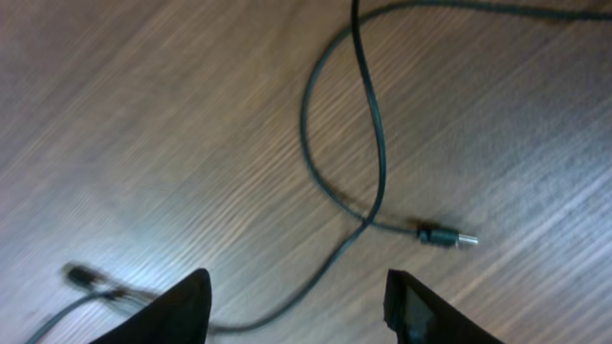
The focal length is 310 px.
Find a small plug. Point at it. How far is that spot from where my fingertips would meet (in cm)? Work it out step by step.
Where the fingertips would meet: at (302, 285), depth: about 9.5 cm
Small plug: at (434, 234), depth: about 18.5 cm
Ahead = object depth - fingertip depth = 18.5 - 9.5 = 9.0 cm
Right of the fingertips: about 7.9 cm
Down from the fingertips: about 0.3 cm
Distance = sqrt(ahead^2 + right^2 + down^2) = sqrt(9.0^2 + 7.9^2 + 0.3^2) = 12.0 cm
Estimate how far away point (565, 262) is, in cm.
18.7
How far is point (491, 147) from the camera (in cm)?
18.5
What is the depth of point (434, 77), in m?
0.185
